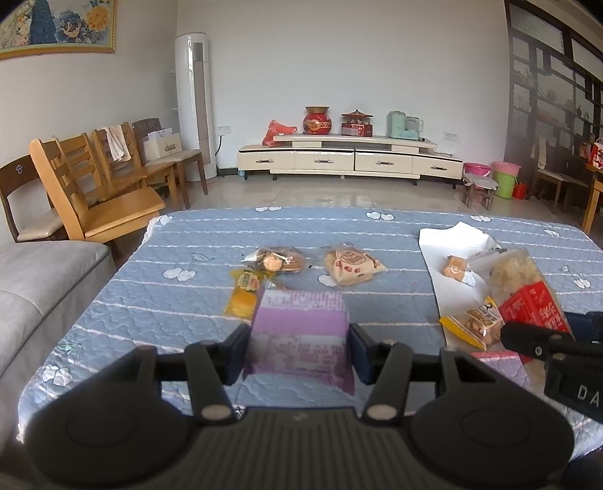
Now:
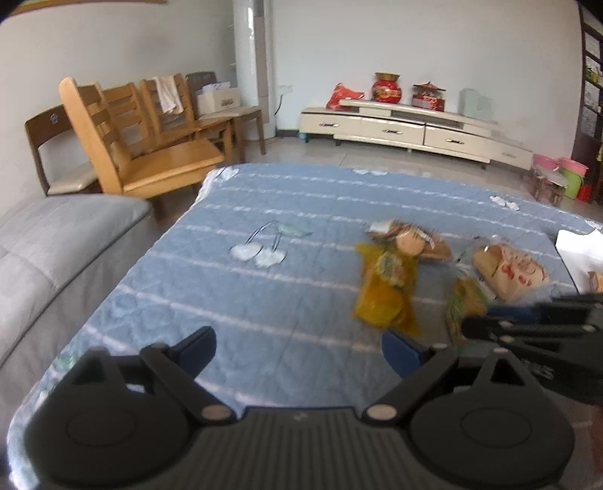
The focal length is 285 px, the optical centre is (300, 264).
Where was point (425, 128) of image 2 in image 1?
[355, 154]
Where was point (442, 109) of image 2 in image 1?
[370, 134]
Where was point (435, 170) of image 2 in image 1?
[366, 193]
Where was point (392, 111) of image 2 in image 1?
[323, 142]
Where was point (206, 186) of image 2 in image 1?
[149, 231]
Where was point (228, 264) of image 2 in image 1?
[161, 281]
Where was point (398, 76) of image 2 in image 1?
[327, 108]
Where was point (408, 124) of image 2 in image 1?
[338, 153]
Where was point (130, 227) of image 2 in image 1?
[94, 266]
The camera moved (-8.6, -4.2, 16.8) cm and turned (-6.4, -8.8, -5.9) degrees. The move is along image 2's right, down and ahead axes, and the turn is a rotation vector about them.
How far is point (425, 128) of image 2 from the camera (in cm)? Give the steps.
Same point in image 1: (355, 154)
Lens distortion: too large to triangulate
Depth by eye ≈ 202.7 cm
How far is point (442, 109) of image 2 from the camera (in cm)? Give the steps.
Same point in image 1: (370, 134)
Lens distortion: too large to triangulate
Depth by eye ≈ 195.9 cm
